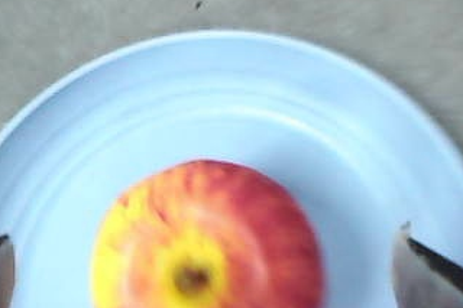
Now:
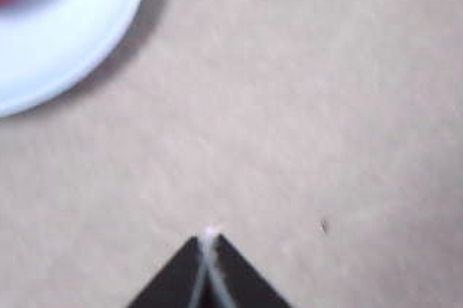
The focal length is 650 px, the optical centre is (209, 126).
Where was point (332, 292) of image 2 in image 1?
out of view
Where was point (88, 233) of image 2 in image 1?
out of view
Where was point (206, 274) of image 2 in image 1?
on the gripper
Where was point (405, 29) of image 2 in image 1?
out of view
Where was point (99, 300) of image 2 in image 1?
out of view
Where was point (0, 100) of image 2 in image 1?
out of view
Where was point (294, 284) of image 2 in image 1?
out of view
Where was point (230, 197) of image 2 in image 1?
out of view
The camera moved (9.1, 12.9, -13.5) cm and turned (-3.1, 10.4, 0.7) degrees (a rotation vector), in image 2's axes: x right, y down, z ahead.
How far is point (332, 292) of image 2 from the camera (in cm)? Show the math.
Match in image 1: out of view, so can't triangulate
Estimated depth ~ 33.2 cm
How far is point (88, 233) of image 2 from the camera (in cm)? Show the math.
Match in image 1: out of view, so can't triangulate
Estimated depth ~ 33.8 cm
